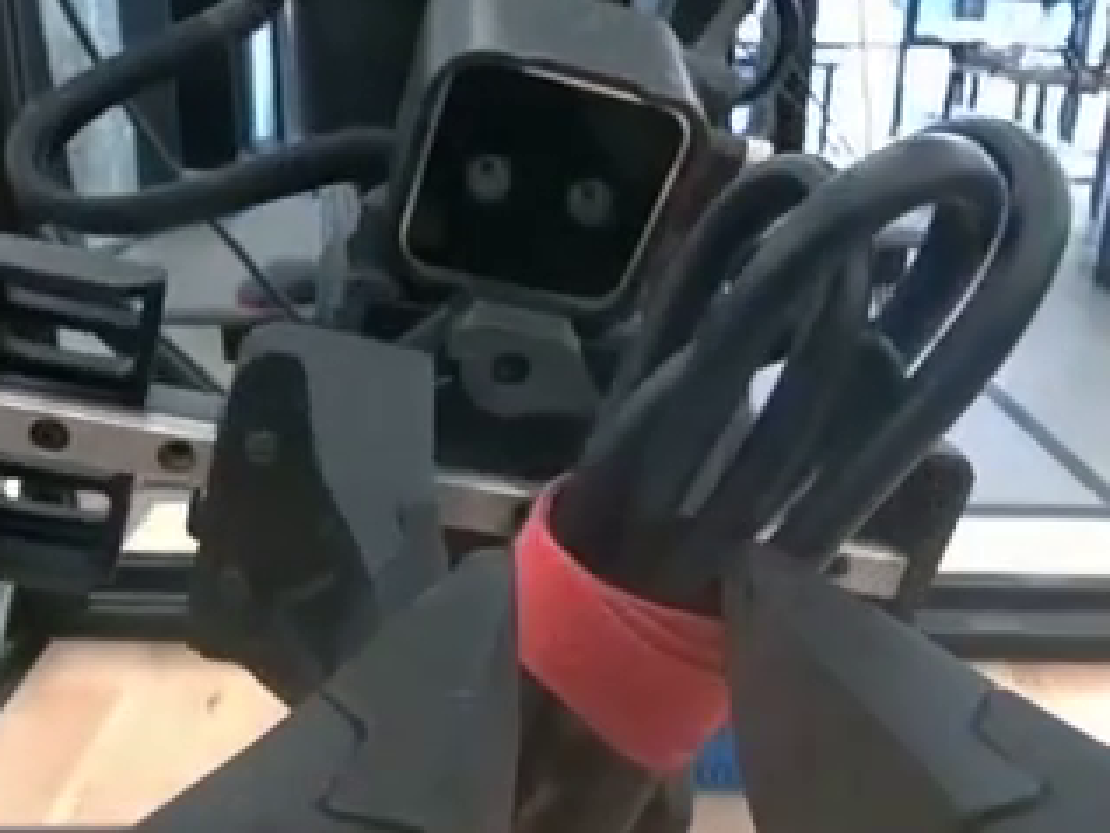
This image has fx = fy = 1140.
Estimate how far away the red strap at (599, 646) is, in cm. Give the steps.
True size ≈ 1.3 cm
Opposite edges: (559, 699), (639, 597)
Size in the image = √((639 - 559)² + (699 - 597)²) = 130 px
Distance from the camera = focal length · true size / size in the image = 1140 · 1.3 / 130 = 11.4 cm
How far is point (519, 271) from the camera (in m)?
0.21
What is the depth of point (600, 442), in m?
0.11
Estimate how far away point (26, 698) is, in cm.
59.8
